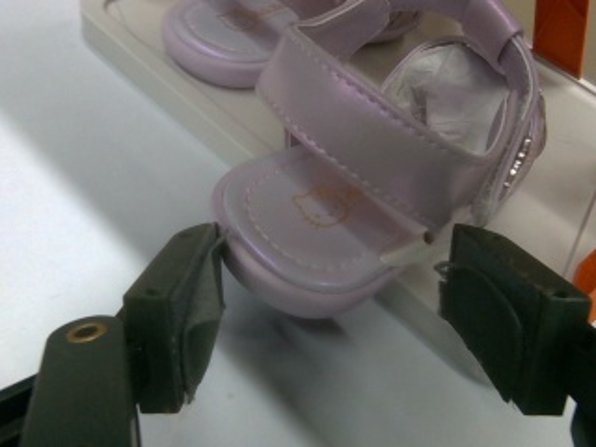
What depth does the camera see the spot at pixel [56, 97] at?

Roughly 153 mm

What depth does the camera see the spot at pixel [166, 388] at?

Roughly 67 mm

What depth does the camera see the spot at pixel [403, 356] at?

Roughly 128 mm

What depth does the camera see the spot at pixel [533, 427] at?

Roughly 126 mm

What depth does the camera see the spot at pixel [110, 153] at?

Roughly 144 mm

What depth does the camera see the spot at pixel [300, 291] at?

Roughly 85 mm

